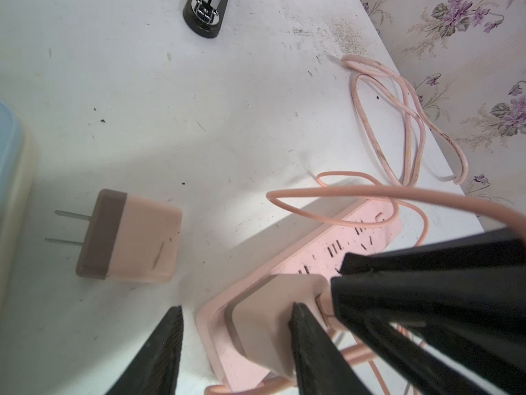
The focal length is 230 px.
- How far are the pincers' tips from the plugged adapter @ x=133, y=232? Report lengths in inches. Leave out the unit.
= 2.6
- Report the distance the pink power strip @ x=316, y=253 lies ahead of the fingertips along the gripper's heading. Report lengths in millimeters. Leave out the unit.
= 71
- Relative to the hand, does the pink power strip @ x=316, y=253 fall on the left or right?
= right
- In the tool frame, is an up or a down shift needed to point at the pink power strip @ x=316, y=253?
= down
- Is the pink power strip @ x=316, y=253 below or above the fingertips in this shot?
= above
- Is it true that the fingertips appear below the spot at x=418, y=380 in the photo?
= no
